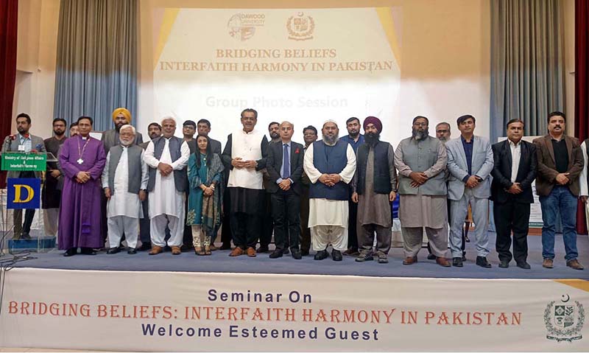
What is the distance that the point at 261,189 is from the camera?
13.7 feet

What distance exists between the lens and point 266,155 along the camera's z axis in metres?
4.20

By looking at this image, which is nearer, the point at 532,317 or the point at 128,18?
the point at 532,317

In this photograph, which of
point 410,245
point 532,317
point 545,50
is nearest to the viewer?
point 532,317

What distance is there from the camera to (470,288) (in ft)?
10.7

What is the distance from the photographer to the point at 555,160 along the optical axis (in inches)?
148

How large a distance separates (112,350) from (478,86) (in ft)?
20.5

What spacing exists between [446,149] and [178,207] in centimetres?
251

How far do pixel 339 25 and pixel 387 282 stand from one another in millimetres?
4691

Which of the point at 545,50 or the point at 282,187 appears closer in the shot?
the point at 282,187

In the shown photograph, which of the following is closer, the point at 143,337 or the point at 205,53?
the point at 143,337

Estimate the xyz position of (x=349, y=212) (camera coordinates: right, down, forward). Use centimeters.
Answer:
(55, 36, 442)

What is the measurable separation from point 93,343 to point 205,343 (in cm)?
84

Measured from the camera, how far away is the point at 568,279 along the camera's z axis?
3260 mm

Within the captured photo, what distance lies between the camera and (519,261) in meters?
3.73

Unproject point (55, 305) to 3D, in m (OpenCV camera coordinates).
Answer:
(-1.80, 0.97, 3.35)

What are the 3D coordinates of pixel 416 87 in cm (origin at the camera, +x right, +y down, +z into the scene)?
(190, -139, 690)

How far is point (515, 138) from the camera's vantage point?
3809 mm

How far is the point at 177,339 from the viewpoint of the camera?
3.27 meters

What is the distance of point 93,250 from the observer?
4.20 meters

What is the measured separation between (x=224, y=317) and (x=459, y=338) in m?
1.71

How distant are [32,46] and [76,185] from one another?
4353 millimetres

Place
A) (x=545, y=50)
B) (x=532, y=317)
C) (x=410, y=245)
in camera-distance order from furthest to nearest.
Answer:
(x=545, y=50)
(x=410, y=245)
(x=532, y=317)
